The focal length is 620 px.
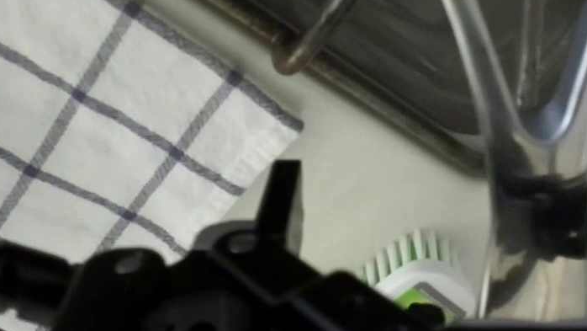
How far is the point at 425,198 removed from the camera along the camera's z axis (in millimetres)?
249

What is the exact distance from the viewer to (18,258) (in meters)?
0.128

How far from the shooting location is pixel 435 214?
254 millimetres

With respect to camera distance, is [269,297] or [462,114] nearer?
[269,297]

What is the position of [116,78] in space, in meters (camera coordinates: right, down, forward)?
(-0.058, -0.029, 0.211)

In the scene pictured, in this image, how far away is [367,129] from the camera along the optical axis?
0.755ft

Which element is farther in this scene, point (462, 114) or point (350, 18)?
point (462, 114)

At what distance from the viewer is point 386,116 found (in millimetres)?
224

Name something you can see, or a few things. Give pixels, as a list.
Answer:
- forked shiny metal handle (542, 157)

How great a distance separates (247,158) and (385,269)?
3.14 inches

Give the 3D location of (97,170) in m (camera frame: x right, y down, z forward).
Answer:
(-0.071, 0.002, 0.235)

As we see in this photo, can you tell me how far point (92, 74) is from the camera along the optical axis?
21.1 centimetres

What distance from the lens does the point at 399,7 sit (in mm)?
213

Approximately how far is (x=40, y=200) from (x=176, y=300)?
0.159m

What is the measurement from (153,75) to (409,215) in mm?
116

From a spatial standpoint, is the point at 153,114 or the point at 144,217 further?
the point at 144,217

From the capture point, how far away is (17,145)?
0.752 feet

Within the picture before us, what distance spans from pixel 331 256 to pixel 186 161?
78 mm
